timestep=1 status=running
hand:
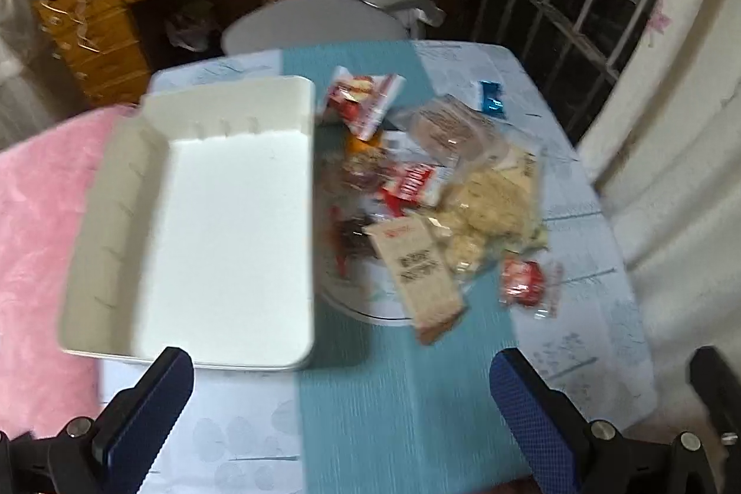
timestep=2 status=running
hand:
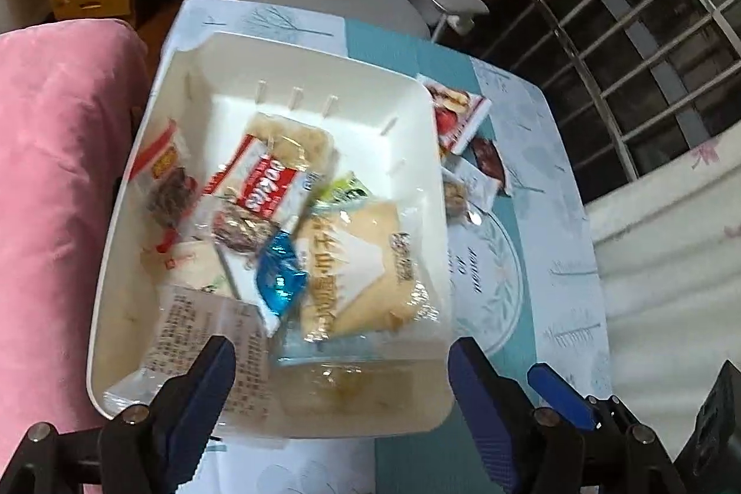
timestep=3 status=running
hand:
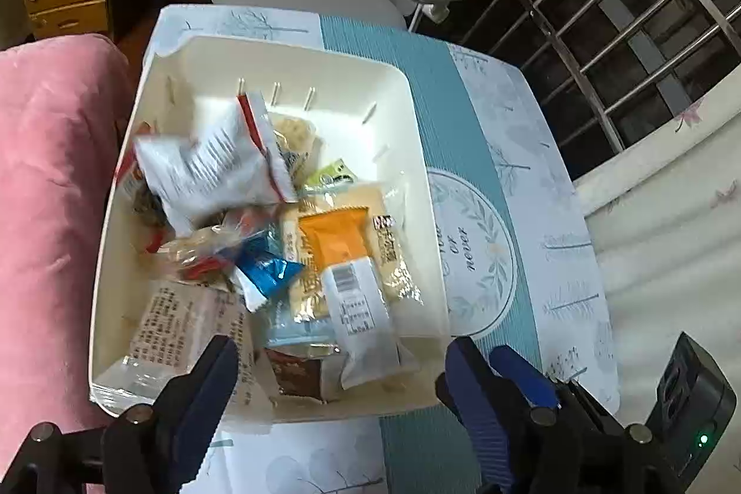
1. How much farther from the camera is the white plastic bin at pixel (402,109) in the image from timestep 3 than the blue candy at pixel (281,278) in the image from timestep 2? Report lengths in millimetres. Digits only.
70
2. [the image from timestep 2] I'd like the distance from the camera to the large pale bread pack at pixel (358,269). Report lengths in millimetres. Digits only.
271
